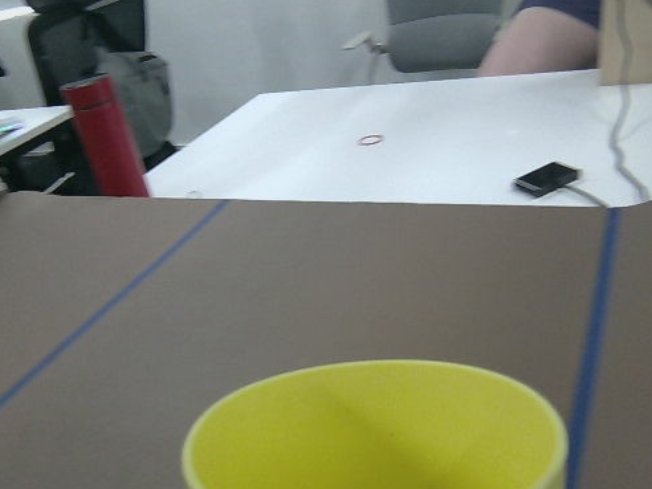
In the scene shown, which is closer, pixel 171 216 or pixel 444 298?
pixel 444 298

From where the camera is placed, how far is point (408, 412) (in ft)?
0.51

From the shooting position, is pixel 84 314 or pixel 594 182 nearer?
pixel 84 314

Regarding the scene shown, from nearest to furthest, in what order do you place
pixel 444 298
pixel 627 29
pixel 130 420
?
pixel 130 420 < pixel 444 298 < pixel 627 29

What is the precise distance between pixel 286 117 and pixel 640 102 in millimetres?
581

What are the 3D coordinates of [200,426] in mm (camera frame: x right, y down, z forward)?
(-27, 39, 131)

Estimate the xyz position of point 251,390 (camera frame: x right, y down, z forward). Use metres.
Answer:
(-0.018, 0.035, 0.147)

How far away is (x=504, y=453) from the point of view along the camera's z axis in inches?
5.66

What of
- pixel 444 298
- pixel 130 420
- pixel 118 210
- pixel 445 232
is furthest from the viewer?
pixel 118 210

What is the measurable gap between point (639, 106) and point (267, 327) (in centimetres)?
67.4

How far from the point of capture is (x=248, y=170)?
3.156 ft

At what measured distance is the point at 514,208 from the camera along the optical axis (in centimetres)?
55.4

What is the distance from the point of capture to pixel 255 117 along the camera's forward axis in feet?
3.84

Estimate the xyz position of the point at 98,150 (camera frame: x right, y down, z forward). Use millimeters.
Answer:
(-275, -114, 751)

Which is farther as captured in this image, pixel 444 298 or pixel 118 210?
pixel 118 210

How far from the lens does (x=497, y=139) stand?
2.863ft

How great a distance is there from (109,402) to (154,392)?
3.4cm

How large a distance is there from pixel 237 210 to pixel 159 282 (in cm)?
13.6

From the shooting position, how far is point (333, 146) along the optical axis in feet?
3.21

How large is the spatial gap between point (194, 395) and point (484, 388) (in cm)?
31.6

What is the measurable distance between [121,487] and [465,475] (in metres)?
0.29

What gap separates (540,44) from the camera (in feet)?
3.65

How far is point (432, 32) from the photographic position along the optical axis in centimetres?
184.4
